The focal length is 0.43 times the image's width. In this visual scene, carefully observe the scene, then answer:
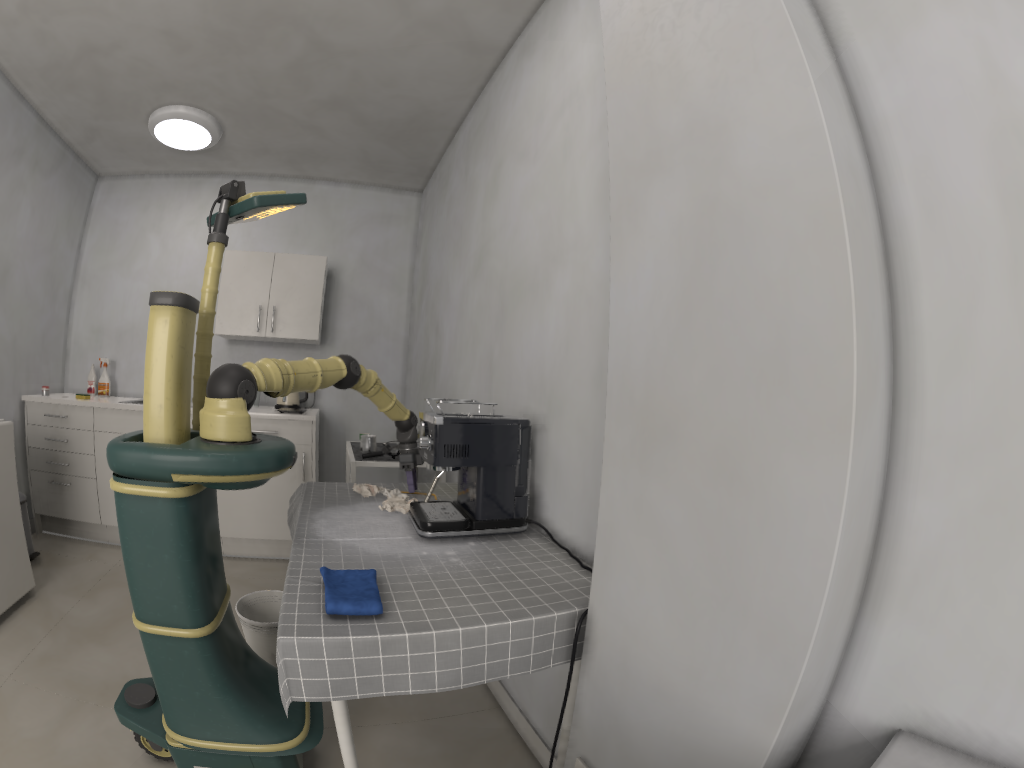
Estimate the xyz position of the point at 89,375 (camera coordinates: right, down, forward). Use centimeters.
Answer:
(-295.2, -5.9, 204.7)

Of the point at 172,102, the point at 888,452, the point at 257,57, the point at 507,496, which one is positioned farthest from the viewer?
the point at 172,102

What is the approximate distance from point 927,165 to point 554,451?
94.7 cm

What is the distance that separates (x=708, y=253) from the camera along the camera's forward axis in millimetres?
477

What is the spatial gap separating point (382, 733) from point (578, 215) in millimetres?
1622

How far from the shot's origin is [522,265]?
129.7 centimetres

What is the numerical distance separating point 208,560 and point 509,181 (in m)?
1.451

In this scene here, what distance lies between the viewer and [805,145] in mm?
335

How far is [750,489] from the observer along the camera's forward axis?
16.05 inches

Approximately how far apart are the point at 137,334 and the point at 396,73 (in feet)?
8.114

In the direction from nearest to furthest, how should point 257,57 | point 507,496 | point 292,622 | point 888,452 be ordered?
point 888,452 < point 292,622 < point 507,496 < point 257,57

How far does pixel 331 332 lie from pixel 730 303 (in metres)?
2.896

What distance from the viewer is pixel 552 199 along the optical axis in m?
1.130

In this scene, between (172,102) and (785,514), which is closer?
(785,514)

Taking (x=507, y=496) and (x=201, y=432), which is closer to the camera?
(x=201, y=432)

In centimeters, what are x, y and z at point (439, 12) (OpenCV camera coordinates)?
(-29.0, -148.5, 129.2)

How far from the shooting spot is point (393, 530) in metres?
1.020

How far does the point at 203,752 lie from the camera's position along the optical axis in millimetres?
571

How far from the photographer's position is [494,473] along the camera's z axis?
40.83 inches

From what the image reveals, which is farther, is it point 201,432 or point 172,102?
point 172,102

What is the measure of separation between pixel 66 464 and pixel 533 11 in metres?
3.399

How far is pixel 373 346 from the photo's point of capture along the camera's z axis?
118.88 inches

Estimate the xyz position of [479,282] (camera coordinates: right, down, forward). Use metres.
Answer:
(-0.126, -0.395, 1.669)
